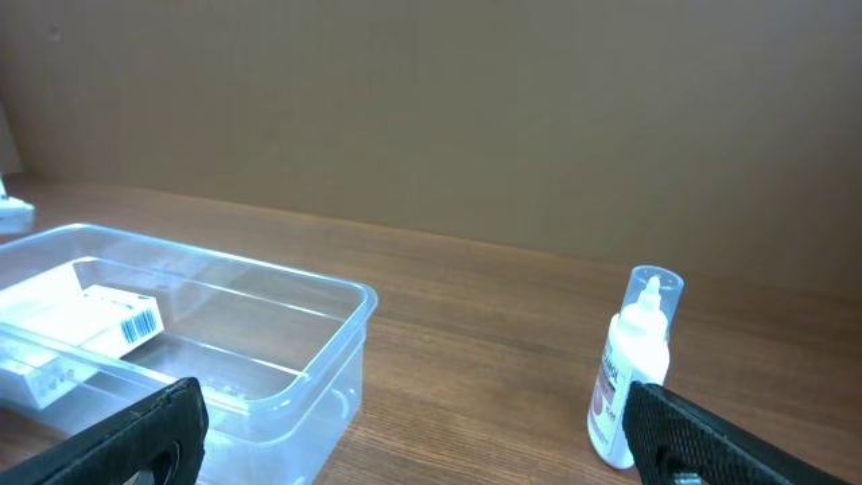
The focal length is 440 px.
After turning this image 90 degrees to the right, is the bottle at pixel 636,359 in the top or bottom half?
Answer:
bottom
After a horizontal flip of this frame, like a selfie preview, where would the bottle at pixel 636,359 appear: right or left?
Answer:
left
